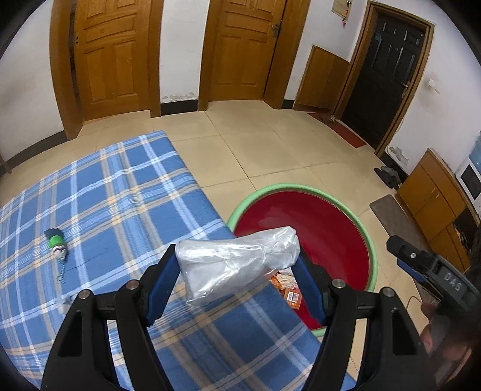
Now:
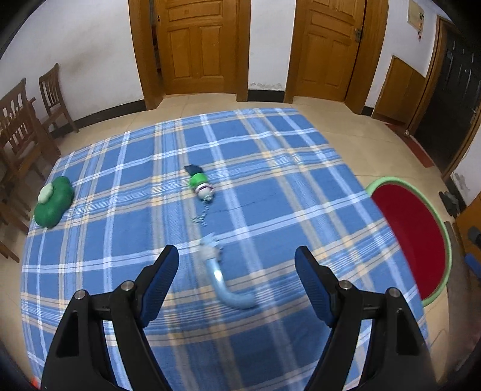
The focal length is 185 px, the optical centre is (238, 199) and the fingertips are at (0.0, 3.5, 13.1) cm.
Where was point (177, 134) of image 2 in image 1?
[52, 190]
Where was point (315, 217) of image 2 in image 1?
[145, 266]
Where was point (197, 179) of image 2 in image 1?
[52, 242]
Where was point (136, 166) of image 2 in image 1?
[26, 229]
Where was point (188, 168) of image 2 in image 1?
[46, 232]
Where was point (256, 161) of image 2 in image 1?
[102, 209]
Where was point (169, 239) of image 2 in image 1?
[47, 296]
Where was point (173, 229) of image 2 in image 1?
[47, 287]
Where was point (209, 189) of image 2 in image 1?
[60, 250]
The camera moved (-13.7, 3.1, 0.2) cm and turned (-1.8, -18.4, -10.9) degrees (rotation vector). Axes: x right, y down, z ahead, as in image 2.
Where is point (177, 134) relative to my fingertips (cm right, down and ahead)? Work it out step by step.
Same point in image 1: (52, 190)
Lens distortion: too large to triangulate
Depth by eye: about 28.7 cm
Right of the camera: about -10.3 cm
Down from the camera: about -10.8 cm
From the fingertips = (right, down, depth) - fingertips = (-10.3, -10.8, 28.7) - (0.0, 3.5, 13.1) = (-10.3, -14.3, 15.6) cm
Would closing now pinch that exact spot? no
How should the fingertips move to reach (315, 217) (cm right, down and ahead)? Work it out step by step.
Same point in image 1: (145, 266)
Lens distortion: too large to triangulate
Depth by eye: about 19.3 cm
Right of the camera: about 8.6 cm
Down from the camera: about 2.1 cm
From the fingertips = (right, down, depth) - fingertips = (8.6, 2.1, 19.3) - (0.0, 3.5, 13.1) = (8.6, -1.4, 6.2) cm
Would closing now pinch that exact spot? no
